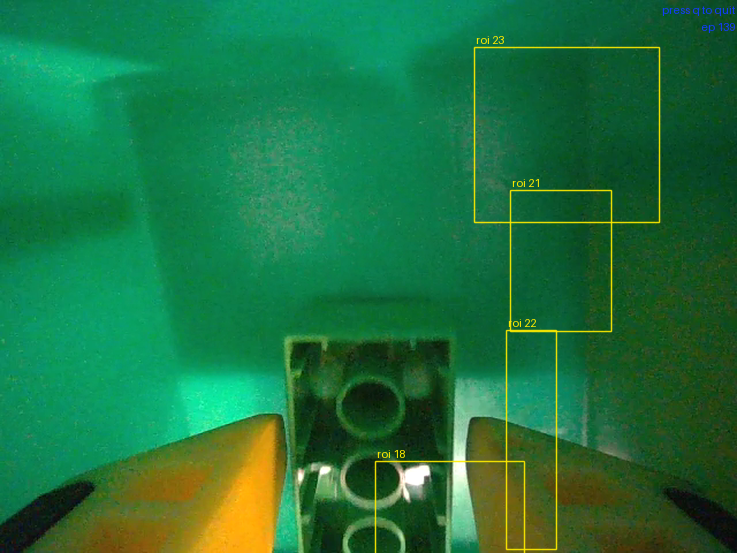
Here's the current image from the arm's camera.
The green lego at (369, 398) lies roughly 0.01 m from the fingertips.
